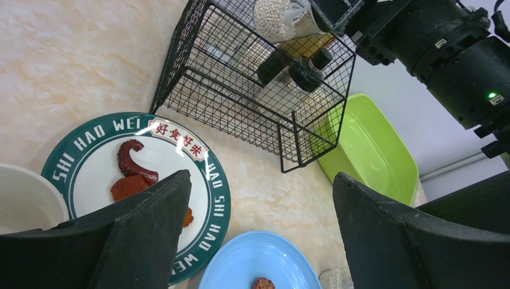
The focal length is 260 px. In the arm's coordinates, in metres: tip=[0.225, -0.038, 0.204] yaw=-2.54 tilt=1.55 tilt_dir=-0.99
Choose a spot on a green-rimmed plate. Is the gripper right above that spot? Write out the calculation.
Green-rimmed plate: pixel (82, 171)
Going straight down, the gripper lands at: (145, 254)
Gap right in the image ≈ -0.085 m
Gap up in the image ≈ 0.063 m
Image right, in the arm's axes = (cos(yaw), sin(yaw)) = (cos(-2.54), sin(-2.54)) = (-0.824, -0.566)
Image up, in the arm's axes = (-sin(yaw), cos(yaw)) = (0.566, -0.824)
Move = gap right × image right + gap up × image up = -0.085 × (-0.824, -0.566) + 0.063 × (0.566, -0.824) = (0.106, -0.004) m
Target = tip + move = (0.225, -0.038) + (0.106, -0.004) = (0.331, -0.042) m
Length of the move = √(0.106² + (-0.004)²) = 0.106 m
Lined up (within 0.02 m)? 0.106 ≥ 0.02, so no
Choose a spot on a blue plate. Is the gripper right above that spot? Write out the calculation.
Blue plate: pixel (259, 255)
Going straight down, the gripper lands at: (145, 254)
Gap right in the image ≈ 0.143 m
Gap up in the image ≈ 0.021 m
Image right, in the arm's axes = (cos(yaw), sin(yaw)) = (cos(-2.54), sin(-2.54)) = (-0.824, -0.566)
Image up, in the arm's axes = (-sin(yaw), cos(yaw)) = (0.566, -0.824)
Move = gap right × image right + gap up × image up = 0.143 × (-0.824, -0.566) + 0.021 × (0.566, -0.824) = (-0.106, -0.098) m
Target = tip + move = (0.225, -0.038) + (-0.106, -0.098) = (0.119, -0.136) m
Length of the move = √((-0.106)² + (-0.098)²) = 0.144 m
Lined up (within 0.02 m)? 0.144 ≥ 0.02, so no
